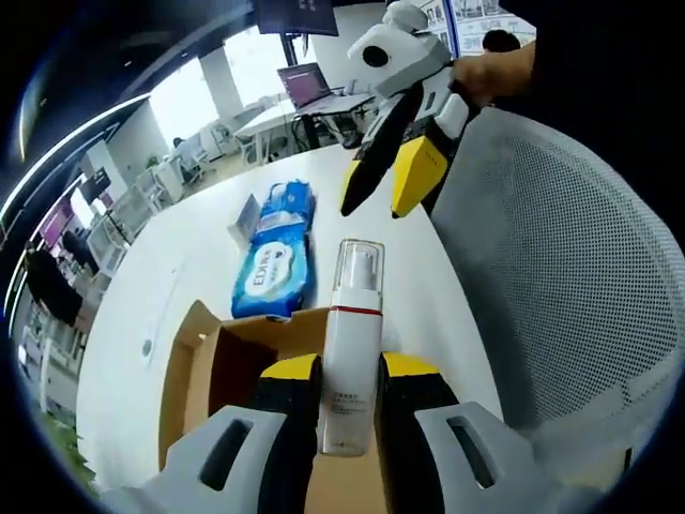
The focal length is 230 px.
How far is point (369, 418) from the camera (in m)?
0.09
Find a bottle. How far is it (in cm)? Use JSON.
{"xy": [349, 364], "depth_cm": 9.9}
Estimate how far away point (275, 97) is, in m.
3.45
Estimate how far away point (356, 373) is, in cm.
9.7
